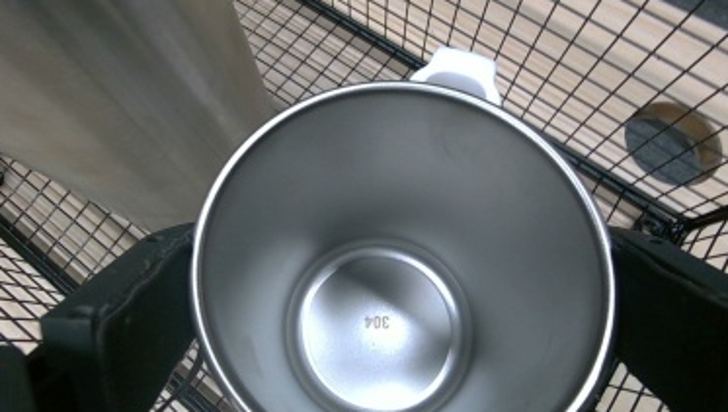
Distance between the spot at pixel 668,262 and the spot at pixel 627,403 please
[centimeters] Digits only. 15.6
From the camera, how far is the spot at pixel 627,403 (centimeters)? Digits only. 18.9
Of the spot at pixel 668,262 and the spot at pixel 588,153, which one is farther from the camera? spot at pixel 588,153
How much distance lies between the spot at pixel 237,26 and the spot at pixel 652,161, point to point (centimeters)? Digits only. 21.4
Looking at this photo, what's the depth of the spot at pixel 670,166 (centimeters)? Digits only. 22.2
